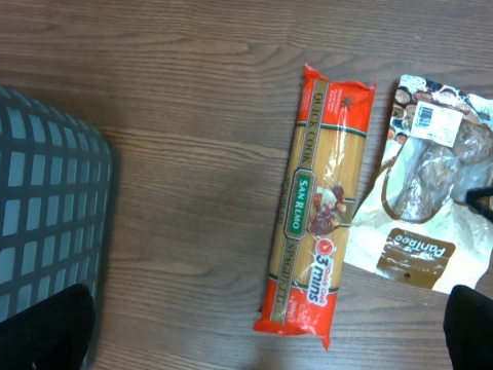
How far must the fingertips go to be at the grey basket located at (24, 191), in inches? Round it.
9
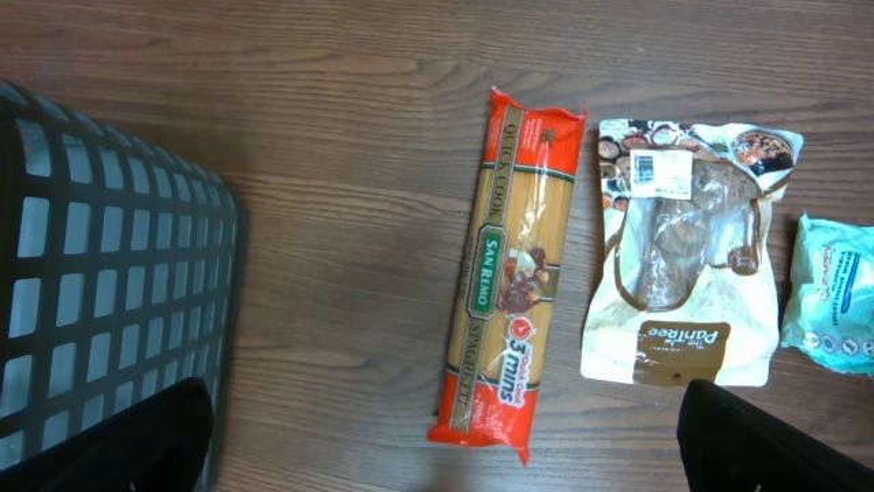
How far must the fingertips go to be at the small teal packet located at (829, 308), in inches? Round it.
16
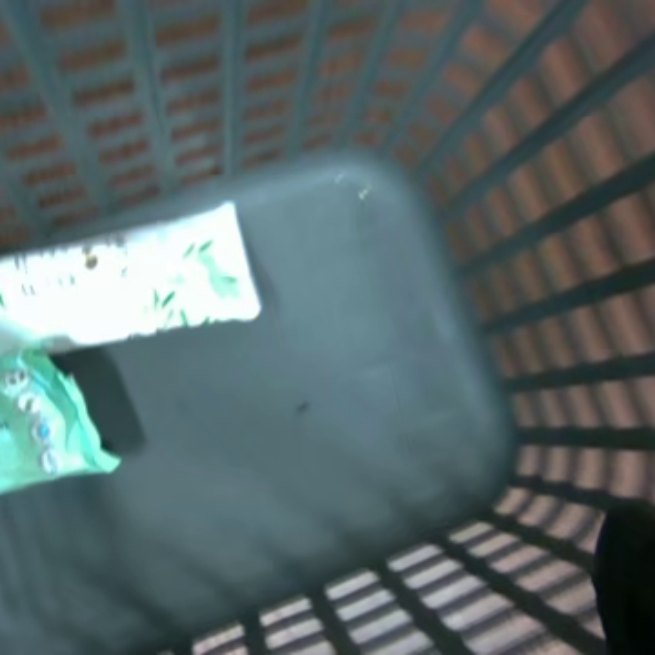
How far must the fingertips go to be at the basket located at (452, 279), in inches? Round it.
11
